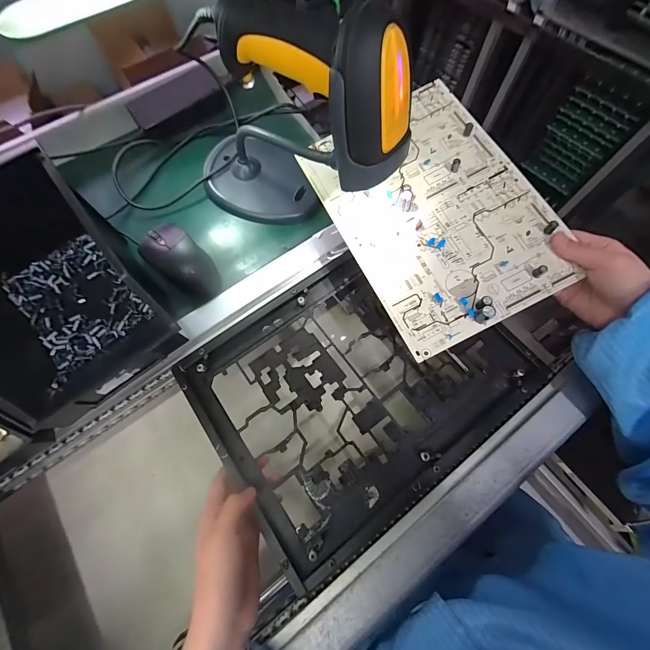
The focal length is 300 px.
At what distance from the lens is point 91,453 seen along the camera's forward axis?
40.3 cm

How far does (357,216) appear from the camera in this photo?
335 millimetres

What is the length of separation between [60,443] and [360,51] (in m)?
0.459

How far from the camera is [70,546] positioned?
0.378 metres

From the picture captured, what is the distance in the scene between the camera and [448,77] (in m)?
0.874

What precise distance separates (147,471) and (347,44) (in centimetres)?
50.6

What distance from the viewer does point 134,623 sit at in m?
0.350

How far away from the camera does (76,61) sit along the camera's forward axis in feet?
4.282

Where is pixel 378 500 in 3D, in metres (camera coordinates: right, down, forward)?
(0.052, 0.173, 0.296)

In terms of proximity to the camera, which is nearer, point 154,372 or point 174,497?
point 154,372

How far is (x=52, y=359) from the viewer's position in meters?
0.339

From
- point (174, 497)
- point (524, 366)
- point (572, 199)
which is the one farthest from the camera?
point (572, 199)

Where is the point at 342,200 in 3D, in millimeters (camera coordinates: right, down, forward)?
(20, -143, 344)

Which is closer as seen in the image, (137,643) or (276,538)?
(276,538)

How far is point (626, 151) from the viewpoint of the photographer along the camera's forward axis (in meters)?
0.612

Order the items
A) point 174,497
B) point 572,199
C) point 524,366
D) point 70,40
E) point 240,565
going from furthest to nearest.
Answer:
point 70,40
point 572,199
point 174,497
point 524,366
point 240,565

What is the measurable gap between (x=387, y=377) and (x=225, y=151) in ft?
1.287

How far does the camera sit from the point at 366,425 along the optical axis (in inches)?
12.80

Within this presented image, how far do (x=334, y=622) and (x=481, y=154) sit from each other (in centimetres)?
48.0

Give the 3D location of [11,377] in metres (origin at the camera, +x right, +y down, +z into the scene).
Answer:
(-0.287, 0.048, 0.276)

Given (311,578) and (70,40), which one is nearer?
(311,578)

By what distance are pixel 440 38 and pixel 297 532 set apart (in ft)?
3.976

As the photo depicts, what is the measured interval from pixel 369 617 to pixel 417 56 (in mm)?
1271
